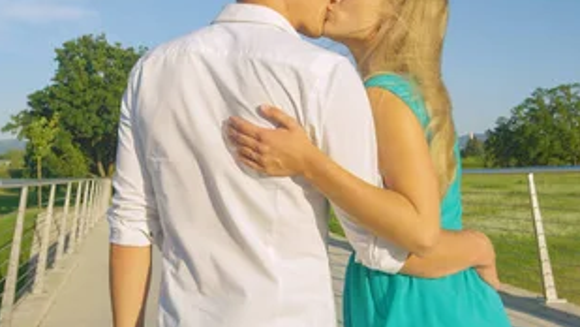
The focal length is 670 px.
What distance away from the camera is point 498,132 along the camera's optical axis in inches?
3074

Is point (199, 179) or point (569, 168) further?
point (569, 168)

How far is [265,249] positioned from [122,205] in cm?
33

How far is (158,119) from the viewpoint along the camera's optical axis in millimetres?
1098

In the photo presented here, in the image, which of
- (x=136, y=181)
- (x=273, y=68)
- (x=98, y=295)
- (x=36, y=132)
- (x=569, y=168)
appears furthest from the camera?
(x=36, y=132)

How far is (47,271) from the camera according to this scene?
295 inches

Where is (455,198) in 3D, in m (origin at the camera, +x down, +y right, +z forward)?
(0.07, 0.33, 1.36)

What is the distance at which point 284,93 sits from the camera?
1019 mm

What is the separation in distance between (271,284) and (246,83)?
0.31 m

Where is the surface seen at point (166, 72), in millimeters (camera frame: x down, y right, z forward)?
(-148, -200, 1084)

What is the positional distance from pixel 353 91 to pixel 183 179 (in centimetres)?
31

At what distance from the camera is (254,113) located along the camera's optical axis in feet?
3.37

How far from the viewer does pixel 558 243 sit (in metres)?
22.4

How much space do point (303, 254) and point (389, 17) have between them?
558 mm

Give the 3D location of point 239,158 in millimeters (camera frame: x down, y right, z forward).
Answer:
(-8, -78, 1042)

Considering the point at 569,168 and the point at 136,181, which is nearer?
the point at 136,181

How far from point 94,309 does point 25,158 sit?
139ft

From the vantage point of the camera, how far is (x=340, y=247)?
8968 mm

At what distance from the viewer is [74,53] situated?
47199 mm

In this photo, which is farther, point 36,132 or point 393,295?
point 36,132

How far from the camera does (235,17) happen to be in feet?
3.62

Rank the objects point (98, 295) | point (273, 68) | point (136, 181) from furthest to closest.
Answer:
point (98, 295), point (136, 181), point (273, 68)

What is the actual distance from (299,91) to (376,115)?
0.18 metres
